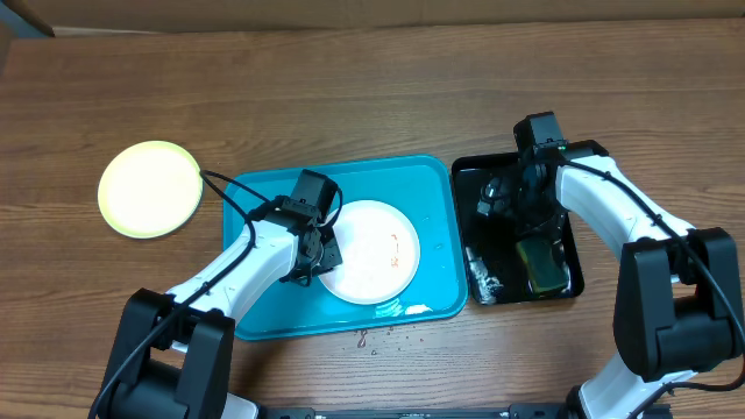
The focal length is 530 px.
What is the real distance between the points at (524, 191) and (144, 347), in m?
0.553
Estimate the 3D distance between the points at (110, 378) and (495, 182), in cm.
61.5
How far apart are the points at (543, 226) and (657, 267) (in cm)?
35.9
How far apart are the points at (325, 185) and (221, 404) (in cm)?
33.0
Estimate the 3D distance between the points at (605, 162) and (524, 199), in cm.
17.2
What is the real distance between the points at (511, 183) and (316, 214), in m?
0.326
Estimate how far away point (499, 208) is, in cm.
82.1
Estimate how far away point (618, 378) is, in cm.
58.0
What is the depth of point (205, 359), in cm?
43.6
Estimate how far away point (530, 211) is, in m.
0.784
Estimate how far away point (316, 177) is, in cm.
71.4
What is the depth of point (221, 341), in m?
0.435
